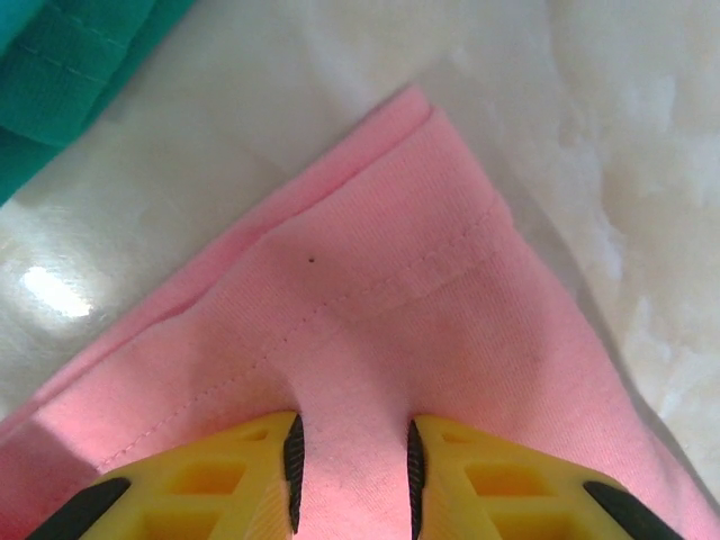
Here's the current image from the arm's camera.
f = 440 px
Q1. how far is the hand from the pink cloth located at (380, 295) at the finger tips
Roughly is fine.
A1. 3 centimeters

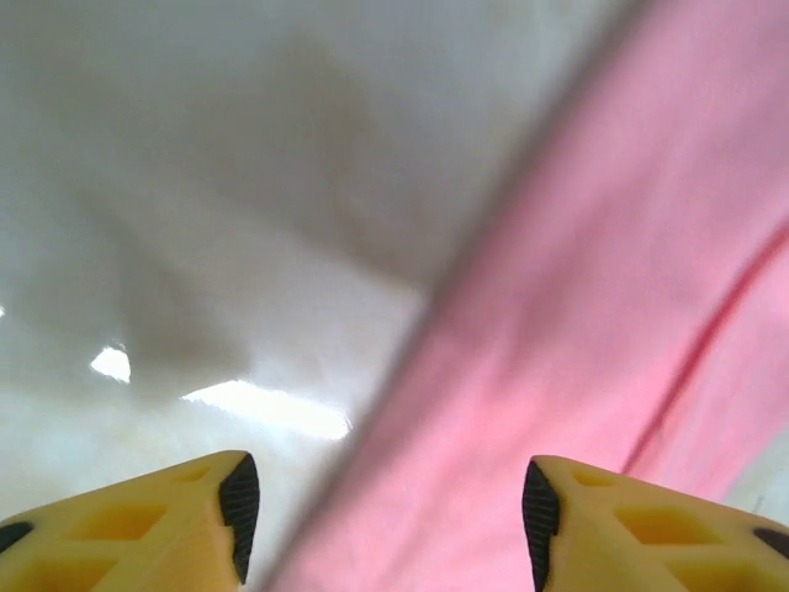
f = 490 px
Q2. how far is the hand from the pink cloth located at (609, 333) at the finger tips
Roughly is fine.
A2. 9 centimeters

